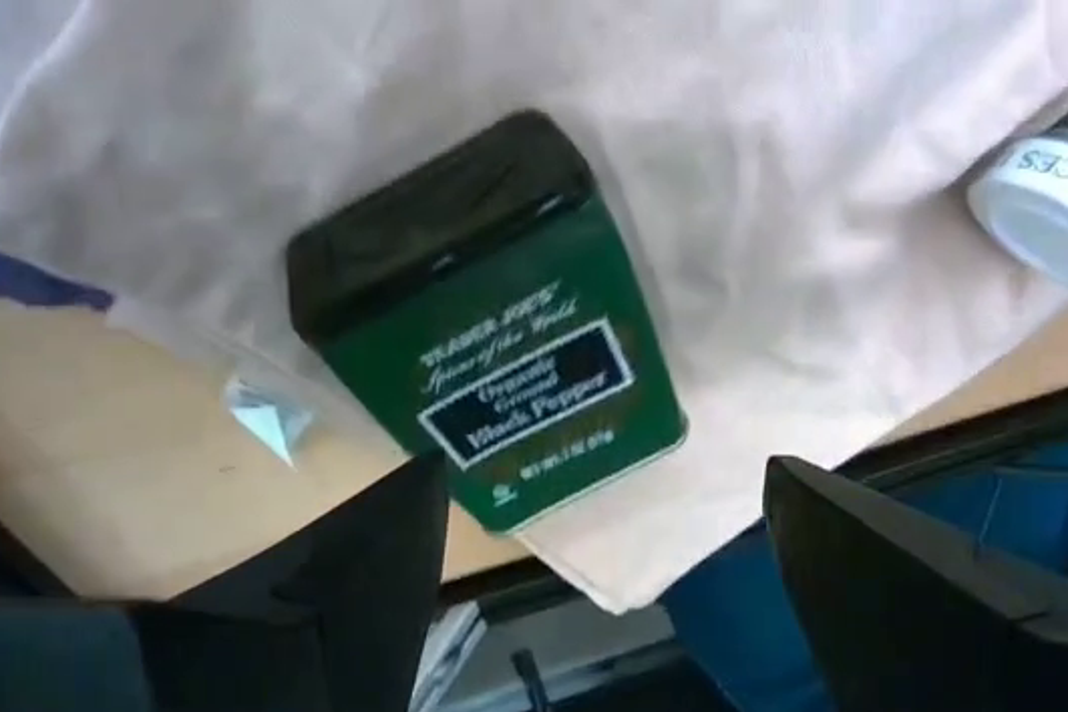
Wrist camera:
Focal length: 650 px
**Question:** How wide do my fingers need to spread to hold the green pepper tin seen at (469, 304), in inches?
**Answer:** 2.3 inches, roughly.

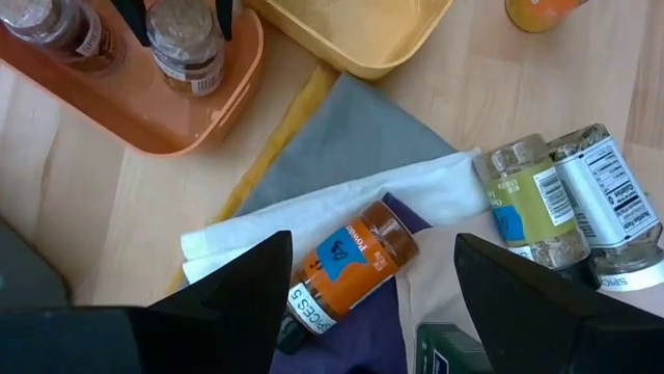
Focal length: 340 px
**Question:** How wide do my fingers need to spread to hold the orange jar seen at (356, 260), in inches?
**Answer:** 1.6 inches, roughly.

